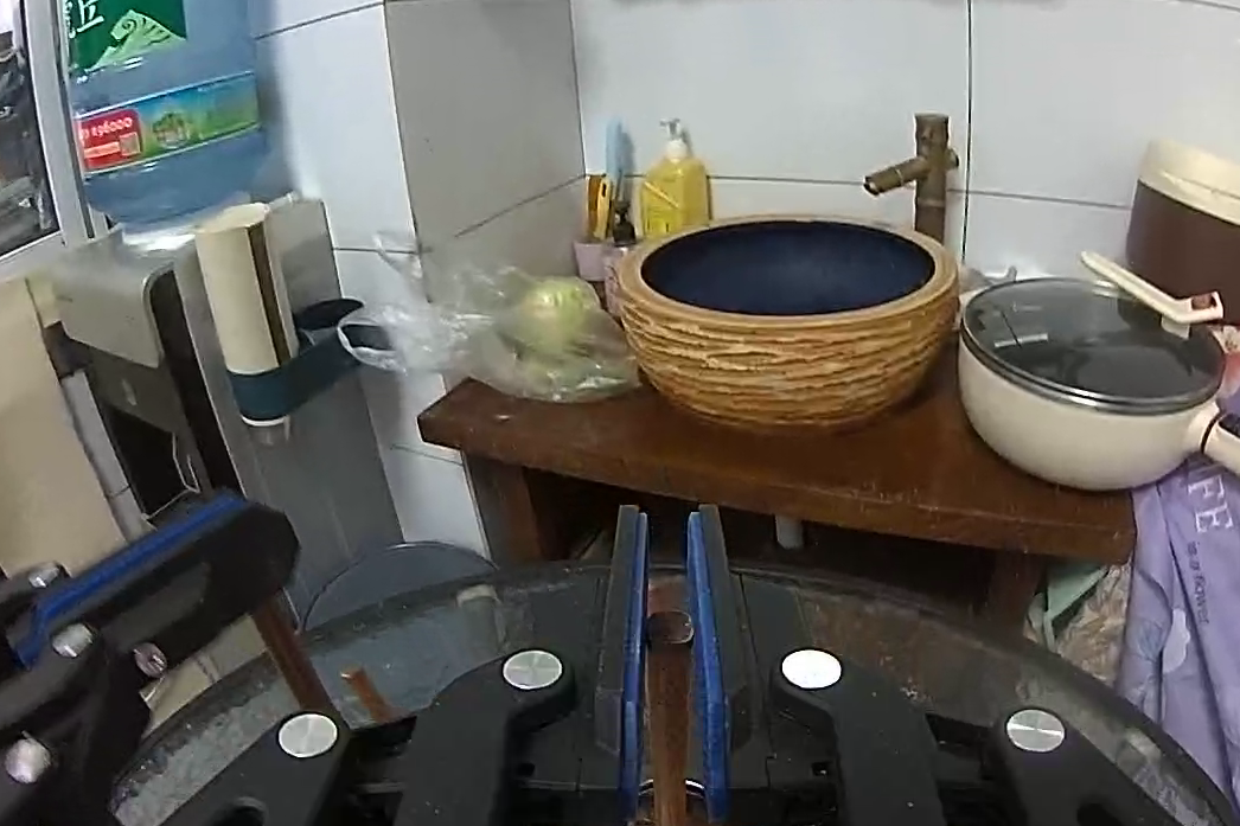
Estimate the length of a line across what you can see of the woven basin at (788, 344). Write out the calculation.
True size ≈ 35.3 cm
Opposite edges: (621, 328), (954, 319)
Size in pixels = √((954 - 621)² + (328 - 319)²) = 333 px
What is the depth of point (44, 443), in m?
0.769
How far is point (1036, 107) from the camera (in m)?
0.858
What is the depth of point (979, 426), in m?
0.664
